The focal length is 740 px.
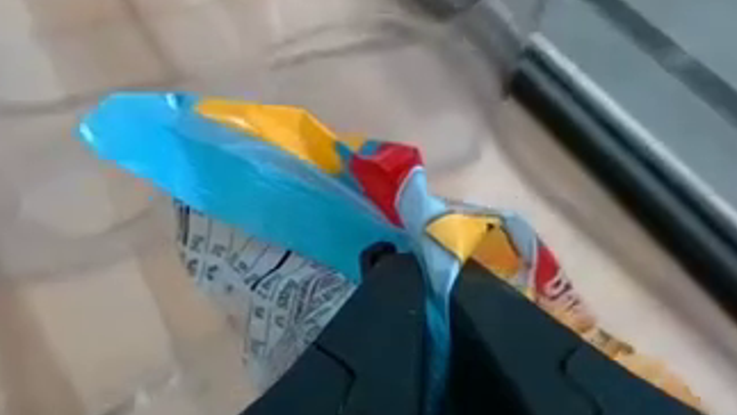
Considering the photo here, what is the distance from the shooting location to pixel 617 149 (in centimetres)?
31.3

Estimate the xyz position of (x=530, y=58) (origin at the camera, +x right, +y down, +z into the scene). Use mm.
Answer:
(76, -71, 348)

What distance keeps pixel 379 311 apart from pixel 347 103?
0.863ft

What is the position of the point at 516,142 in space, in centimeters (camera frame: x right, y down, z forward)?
(6.6, -2.9, 33.1)

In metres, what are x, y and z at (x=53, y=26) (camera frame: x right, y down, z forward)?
(-0.158, -0.091, 0.368)

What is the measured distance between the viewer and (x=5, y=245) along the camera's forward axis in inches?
11.18

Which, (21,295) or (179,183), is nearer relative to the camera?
(179,183)

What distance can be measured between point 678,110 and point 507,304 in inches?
66.61

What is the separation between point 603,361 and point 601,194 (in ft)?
0.825

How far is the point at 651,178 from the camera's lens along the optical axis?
0.989ft

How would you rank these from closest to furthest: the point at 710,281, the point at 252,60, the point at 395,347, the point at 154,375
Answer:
the point at 395,347 < the point at 154,375 < the point at 710,281 < the point at 252,60

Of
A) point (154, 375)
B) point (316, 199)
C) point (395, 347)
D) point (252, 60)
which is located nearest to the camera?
point (395, 347)

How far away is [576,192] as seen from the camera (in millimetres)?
313

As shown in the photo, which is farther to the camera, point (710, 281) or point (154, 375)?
point (710, 281)

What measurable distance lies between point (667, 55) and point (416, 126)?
5.237ft

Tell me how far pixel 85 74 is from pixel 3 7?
7.3 cm

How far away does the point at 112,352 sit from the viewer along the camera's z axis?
10.20 inches

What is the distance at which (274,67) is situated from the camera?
355 millimetres

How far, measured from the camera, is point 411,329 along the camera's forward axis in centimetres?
8.1

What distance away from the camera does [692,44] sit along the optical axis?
5.813 feet

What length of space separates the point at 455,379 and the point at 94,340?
0.665 ft

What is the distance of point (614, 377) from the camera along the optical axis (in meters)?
0.071

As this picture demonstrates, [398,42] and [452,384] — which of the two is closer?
[452,384]
